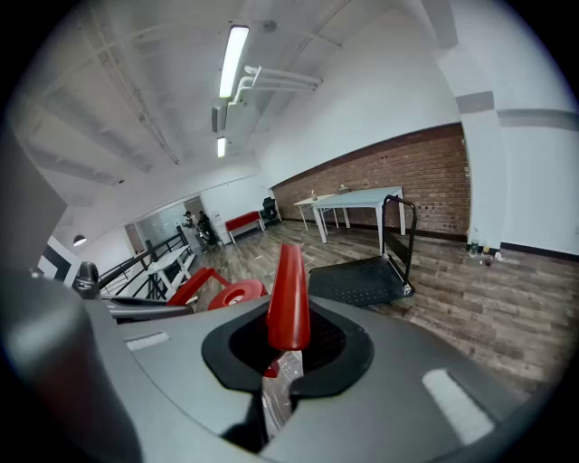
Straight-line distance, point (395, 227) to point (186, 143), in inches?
Around 212.1 in.
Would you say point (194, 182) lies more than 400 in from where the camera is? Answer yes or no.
No.
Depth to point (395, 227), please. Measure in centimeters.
I'd estimate 186.4 cm.
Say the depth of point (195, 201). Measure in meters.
The depth is 5.101 m.
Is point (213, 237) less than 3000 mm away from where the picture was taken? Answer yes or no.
No.
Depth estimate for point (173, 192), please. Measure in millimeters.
It's about 3775 mm away.
